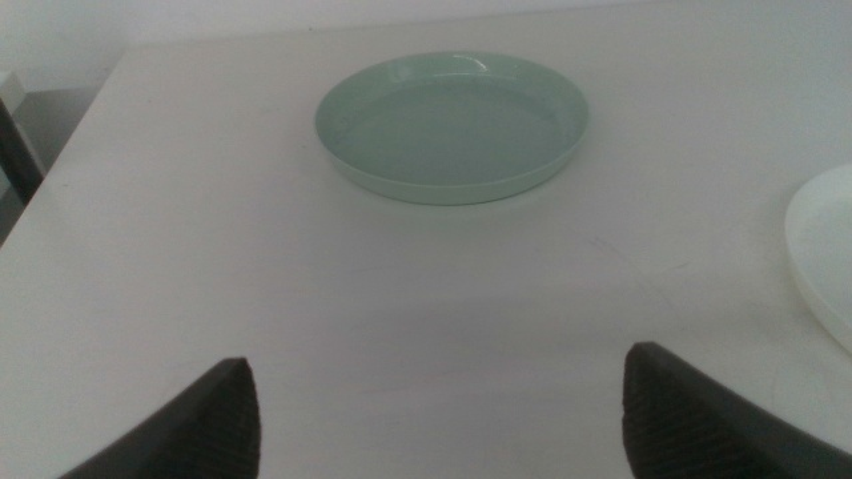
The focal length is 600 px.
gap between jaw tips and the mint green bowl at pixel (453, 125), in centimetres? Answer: 33.3
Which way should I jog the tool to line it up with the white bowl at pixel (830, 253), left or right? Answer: right
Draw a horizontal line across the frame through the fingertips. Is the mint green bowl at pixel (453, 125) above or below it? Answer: above
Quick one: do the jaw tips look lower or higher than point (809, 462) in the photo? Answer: higher
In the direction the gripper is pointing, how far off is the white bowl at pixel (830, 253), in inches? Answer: 7.1
